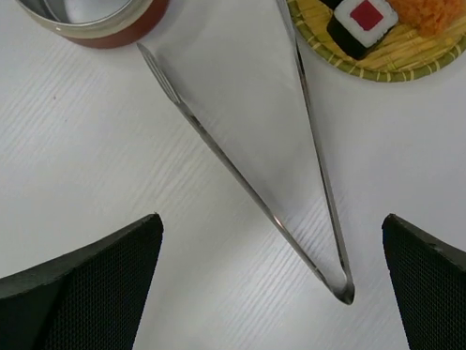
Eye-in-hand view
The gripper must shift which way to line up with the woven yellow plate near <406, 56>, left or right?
right

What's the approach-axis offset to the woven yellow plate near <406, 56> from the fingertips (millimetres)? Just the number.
192

